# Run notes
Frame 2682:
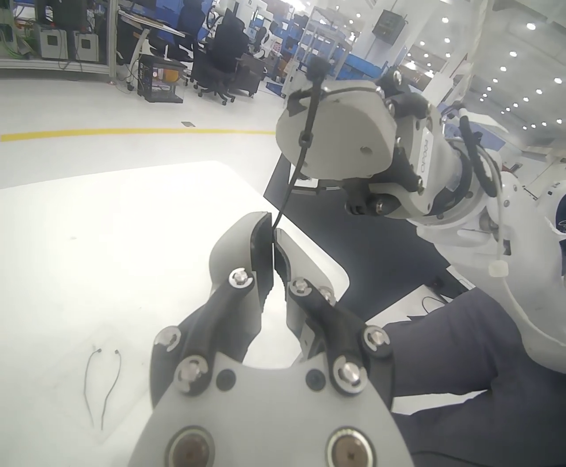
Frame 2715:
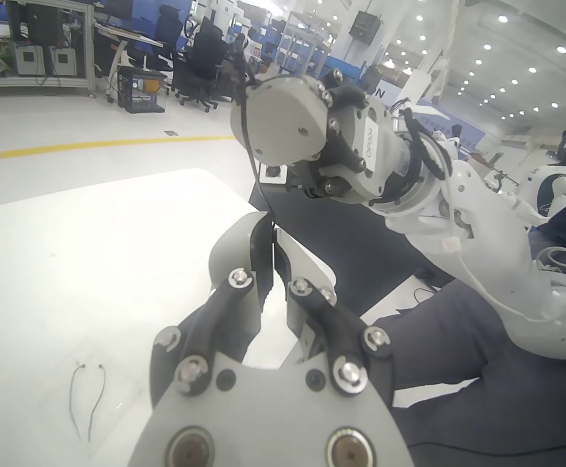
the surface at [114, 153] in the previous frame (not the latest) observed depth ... 5.2 feet
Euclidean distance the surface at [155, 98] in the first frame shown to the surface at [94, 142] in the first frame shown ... 4.1 feet
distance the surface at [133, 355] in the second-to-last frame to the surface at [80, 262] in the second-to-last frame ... 0.6 feet
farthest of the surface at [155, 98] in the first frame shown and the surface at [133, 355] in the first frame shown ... the surface at [155, 98] in the first frame shown
